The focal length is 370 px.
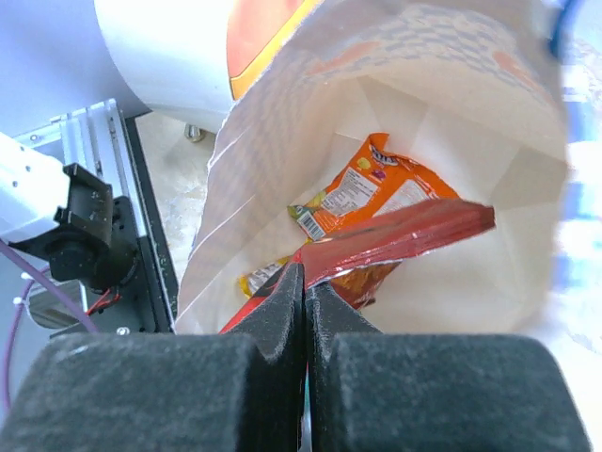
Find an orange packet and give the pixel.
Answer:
(362,188)

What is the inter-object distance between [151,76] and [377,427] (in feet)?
1.43

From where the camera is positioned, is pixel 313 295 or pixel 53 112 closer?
pixel 313 295

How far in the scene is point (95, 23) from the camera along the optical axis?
48.8 centimetres

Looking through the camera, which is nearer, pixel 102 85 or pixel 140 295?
pixel 140 295

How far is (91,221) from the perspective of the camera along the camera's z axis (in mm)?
335

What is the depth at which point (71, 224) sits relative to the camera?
312mm

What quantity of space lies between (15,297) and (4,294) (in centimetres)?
1.6

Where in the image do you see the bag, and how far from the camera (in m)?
(442, 123), 0.367 m

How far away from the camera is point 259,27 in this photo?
334 mm

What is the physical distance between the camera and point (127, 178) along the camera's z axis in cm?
50.9

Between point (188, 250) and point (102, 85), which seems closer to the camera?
point (188, 250)

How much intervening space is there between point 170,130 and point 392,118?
338mm

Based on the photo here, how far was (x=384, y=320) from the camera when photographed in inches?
15.05

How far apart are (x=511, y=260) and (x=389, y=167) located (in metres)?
0.16

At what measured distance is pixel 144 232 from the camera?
465 millimetres

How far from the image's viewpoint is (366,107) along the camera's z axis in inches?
15.60

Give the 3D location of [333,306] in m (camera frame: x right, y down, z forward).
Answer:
(0.007, 0.020, 0.097)

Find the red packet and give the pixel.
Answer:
[404, 238]

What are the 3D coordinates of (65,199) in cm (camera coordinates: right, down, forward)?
(-20.8, -2.7, 31.4)
